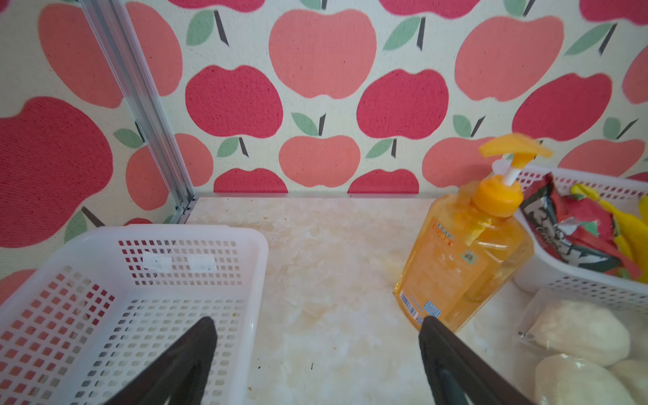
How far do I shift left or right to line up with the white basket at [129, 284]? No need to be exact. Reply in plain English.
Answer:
For the white basket at [129, 284]: 28 cm to the left.
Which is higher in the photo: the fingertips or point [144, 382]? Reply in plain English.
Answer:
In the photo, the fingertips appear higher than point [144, 382].
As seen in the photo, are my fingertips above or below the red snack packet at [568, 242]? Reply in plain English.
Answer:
In the photo, the fingertips are below the red snack packet at [568, 242].
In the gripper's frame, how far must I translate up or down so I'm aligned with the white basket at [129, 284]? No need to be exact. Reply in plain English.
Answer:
The up/down move of the end effector in its own frame that lines it up with the white basket at [129, 284] is 17 cm down.
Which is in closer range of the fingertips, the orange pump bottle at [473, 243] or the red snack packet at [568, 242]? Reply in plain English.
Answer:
Pretty sure it's the orange pump bottle.
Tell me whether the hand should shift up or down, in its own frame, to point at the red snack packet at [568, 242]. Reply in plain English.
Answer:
In the end effector's frame, pointing straight at the red snack packet at [568, 242] requires the gripper to move down.
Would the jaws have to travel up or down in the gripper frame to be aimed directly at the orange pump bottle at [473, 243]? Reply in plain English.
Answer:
To aim directly at the orange pump bottle at [473, 243], the end effector must shift, in its own frame, down.
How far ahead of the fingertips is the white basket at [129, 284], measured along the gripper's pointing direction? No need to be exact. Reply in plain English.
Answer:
That'd be 18 cm.
